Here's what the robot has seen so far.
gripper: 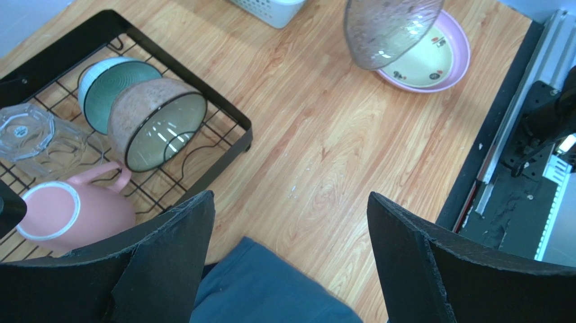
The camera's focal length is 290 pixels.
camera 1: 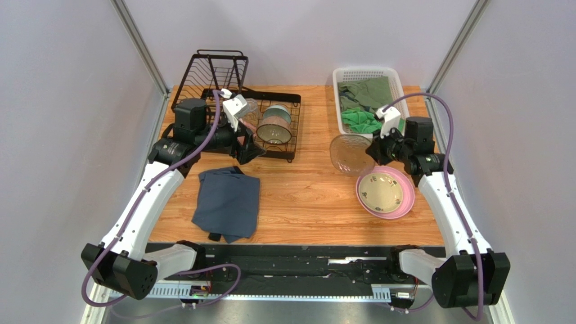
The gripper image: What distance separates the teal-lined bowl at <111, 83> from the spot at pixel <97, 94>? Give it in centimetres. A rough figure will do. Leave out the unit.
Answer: 2
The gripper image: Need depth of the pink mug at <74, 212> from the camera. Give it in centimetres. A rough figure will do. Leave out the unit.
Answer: 28
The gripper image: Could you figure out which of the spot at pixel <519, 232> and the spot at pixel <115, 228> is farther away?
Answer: spot at pixel <519, 232>
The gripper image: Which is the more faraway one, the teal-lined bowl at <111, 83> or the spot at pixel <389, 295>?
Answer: teal-lined bowl at <111, 83>
